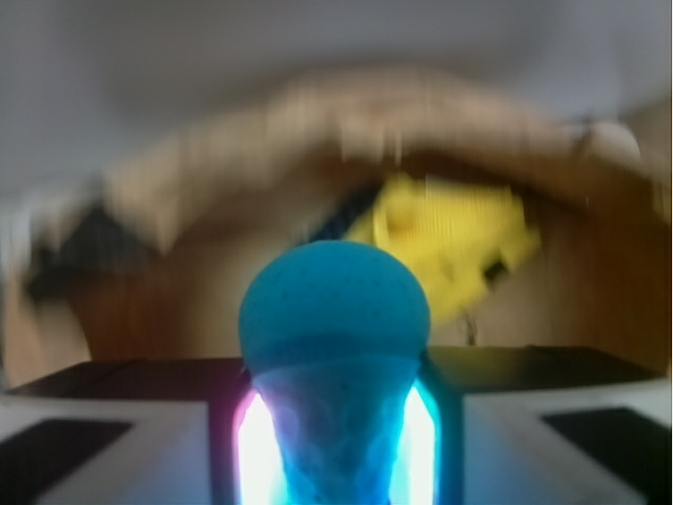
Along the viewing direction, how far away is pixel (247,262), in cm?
21.8 cm

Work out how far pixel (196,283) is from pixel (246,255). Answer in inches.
1.4 in

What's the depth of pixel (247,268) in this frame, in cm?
21.8 cm

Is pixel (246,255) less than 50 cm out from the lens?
yes

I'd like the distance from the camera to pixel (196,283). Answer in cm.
21.3 cm

